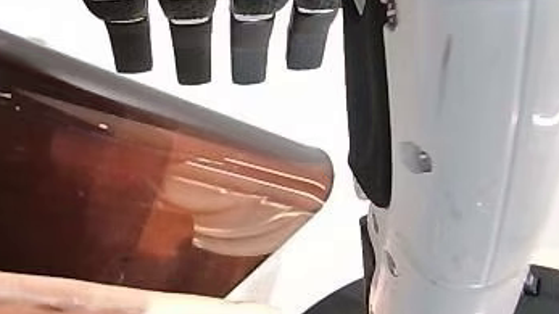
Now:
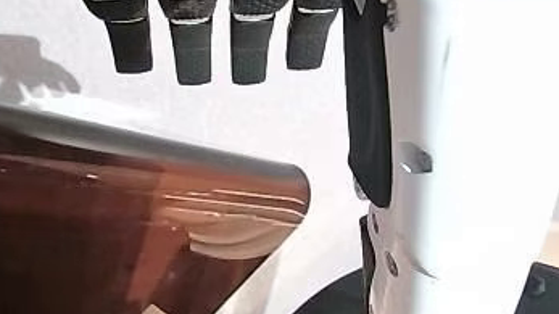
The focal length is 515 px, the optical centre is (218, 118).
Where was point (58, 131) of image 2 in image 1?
[59, 66]
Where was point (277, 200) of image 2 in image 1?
[295, 180]
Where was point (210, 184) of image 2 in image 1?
[223, 151]
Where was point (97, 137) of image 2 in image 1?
[104, 81]
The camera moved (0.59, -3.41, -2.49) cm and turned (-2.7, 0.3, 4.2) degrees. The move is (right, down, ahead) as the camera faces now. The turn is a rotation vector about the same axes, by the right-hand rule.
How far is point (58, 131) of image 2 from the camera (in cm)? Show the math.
Same point in image 1: (59, 66)
Lens distortion: small
With the camera's turn undone = (59, 66) rotated by (2.7, -0.3, -4.2) degrees = (51, 53)
Disparity in y = 53 − 131 = -78 px
Pixels from centre = 53 − 118 = -65 px
Depth = (focal length × move down − pixels from centre × move ahead) ÷ disparity = (515 × (-3.41) − (-65) × (-2.49)) ÷ (-78) = (-1756.15 − 161.85) ÷ (-78) = -1918 ÷ (-78) = 24.6 cm
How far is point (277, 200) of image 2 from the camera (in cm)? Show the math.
Same point in image 1: (295, 180)
Lens distortion: small
With the camera's turn undone = (295, 180) rotated by (2.7, -0.3, -4.2) degrees = (295, 150)
Disparity in y = 150 − 200 = -50 px
Pixels from centre = 150 − 118 = 32 px
Depth = (focal length × move down − pixels from centre × move ahead) ÷ disparity = (515 × (-3.41) − 32 × (-2.49)) ÷ (-50) = (-1756.15 − (-79.68)) ÷ (-50) = -1676.47 ÷ (-50) = 33.5 cm
